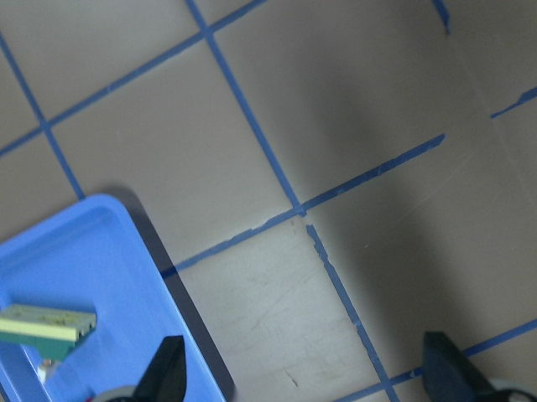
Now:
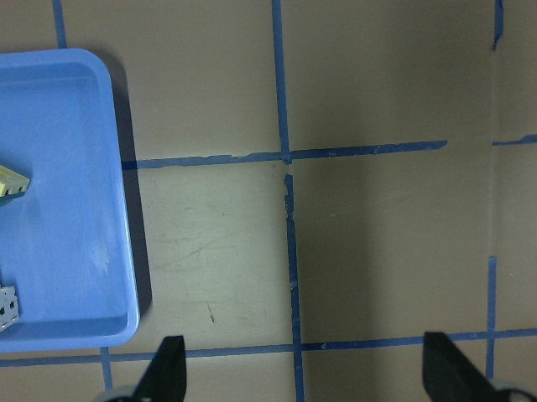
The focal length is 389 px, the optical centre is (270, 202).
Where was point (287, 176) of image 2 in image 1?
[308, 227]
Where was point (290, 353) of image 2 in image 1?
[383, 392]
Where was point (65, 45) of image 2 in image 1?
[83, 195]
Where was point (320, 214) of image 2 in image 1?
[353, 249]
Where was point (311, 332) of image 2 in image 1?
[394, 364]
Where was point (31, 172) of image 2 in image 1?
[95, 308]
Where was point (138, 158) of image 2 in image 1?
[175, 263]
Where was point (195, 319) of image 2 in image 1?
[279, 389]
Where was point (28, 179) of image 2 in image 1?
[95, 314]
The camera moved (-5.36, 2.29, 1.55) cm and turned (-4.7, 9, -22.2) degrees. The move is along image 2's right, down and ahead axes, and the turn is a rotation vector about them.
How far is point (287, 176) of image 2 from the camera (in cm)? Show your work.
In image 1: (308, 227)
Lens distortion: small
With the camera's turn undone = (308, 227) rotated by (4.7, -9, 22.2) degrees = (242, 197)
Disparity in x = 242 - 287 = -45 px
Pixels from centre = 242 - 270 = -28 px
Depth = (focal length * move right - pixels from centre * move ahead) / disparity = (389 * (-5.36) - (-28) * 1.55) / (-45) = (-2085.04 - (-43.4)) / (-45) = -2041.64 / (-45) = 45.4 cm
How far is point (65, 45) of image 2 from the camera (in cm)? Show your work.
In image 1: (83, 195)
Lens distortion: small
With the camera's turn undone = (83, 195) rotated by (4.7, -9, 22.2) degrees = (25, 71)
Disparity in x = 25 - 65 = -40 px
Pixels from centre = 25 - 270 = -245 px
Depth = (focal length * move right - pixels from centre * move ahead) / disparity = (389 * (-5.36) - (-245) * 1.55) / (-40) = (-2085.04 - (-379.75)) / (-40) = -1705.29 / (-40) = 42.6 cm
